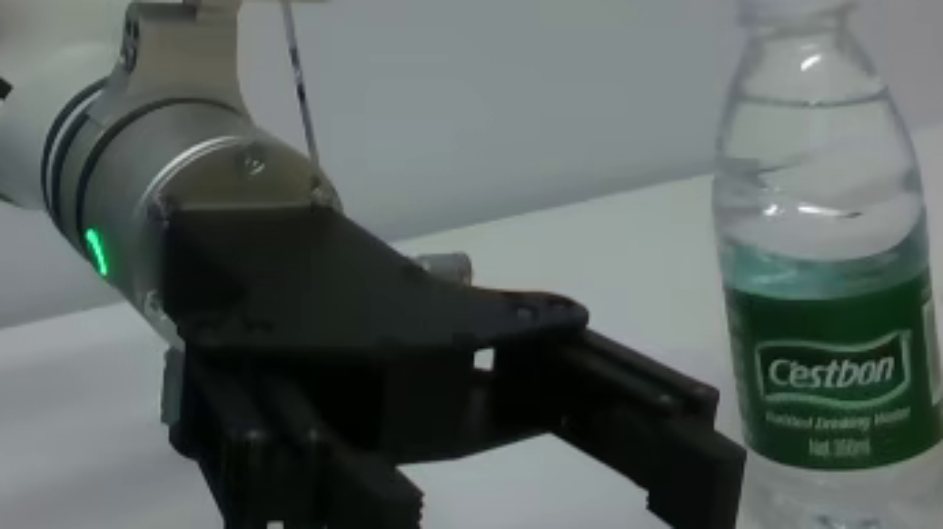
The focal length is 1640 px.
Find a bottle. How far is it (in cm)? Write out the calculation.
Location: (821, 227)
Edge pixels: (721, 259), (925, 236)
Size in pixels = √((925 - 721)² + (259 - 236)²) = 205 px
True size ≈ 5.7 cm
Depth = focal length × true size / size in pixels = 1640 × 5.7 / 205 = 45.6 cm
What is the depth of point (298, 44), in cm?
87.2
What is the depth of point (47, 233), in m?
0.869
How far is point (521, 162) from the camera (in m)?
0.909
